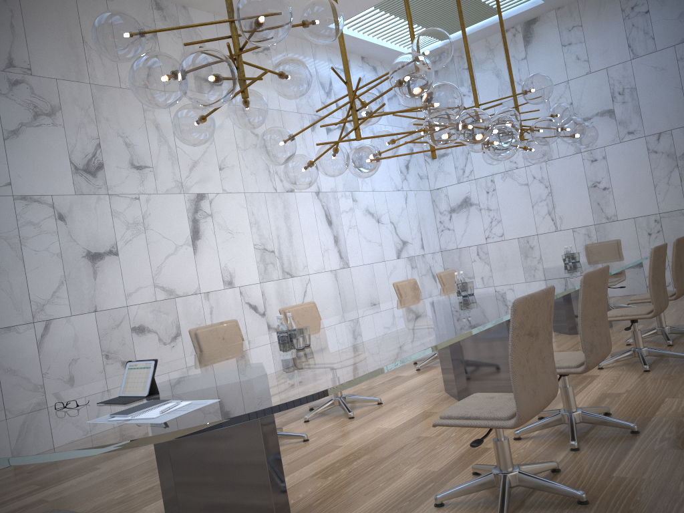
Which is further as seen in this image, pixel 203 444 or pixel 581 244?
pixel 581 244

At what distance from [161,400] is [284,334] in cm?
107

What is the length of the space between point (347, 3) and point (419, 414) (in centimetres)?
621

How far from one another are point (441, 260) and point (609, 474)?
899 centimetres

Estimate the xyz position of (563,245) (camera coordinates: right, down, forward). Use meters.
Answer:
(3.89, -0.19, 10.42)

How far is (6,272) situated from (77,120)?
5.96 feet

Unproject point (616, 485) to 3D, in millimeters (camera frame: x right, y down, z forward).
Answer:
(1319, 1101, 2850)

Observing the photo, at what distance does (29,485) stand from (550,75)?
380 inches

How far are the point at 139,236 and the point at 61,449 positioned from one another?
16.8ft

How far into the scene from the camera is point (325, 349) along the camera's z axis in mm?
3215

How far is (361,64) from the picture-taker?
35.2 ft

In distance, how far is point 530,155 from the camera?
606 centimetres

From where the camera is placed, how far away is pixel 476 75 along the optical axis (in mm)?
11132

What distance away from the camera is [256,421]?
2.74 m

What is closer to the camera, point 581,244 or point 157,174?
point 157,174

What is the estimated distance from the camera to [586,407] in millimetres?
3829

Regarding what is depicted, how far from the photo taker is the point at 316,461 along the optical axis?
3.99 meters

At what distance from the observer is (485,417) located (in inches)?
109

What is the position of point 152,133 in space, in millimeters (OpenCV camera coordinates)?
(-2266, -1467, 7089)

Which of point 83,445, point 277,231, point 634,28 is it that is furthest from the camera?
point 634,28

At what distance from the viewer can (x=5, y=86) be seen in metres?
5.86

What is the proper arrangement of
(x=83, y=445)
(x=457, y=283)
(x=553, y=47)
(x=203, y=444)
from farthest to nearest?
(x=553, y=47), (x=457, y=283), (x=203, y=444), (x=83, y=445)
